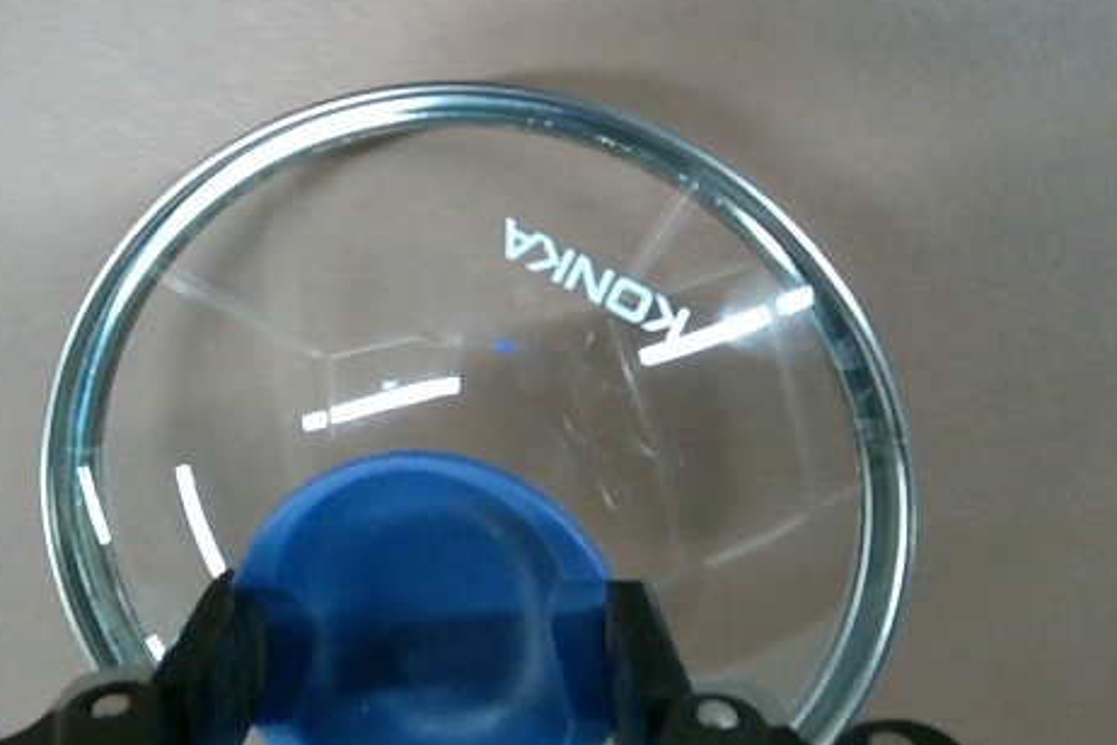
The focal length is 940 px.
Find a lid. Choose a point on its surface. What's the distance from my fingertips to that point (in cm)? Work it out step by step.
Where the fingertips would meet: at (434, 657), depth ≈ 16.4 cm
Lid: at (504, 286), depth ≈ 20.7 cm
Ahead = object depth - fingertip depth = 20.7 - 16.4 = 4.3 cm
Right of the fingertips ≈ 1.3 cm
Down from the fingertips ≈ -6.6 cm
Distance = sqrt(ahead^2 + right^2 + down^2) = sqrt(4.3^2 + 1.3^2 + (-6.6)^2) = 8.0 cm
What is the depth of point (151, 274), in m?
0.18
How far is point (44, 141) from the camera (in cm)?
21.7
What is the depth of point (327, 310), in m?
0.21
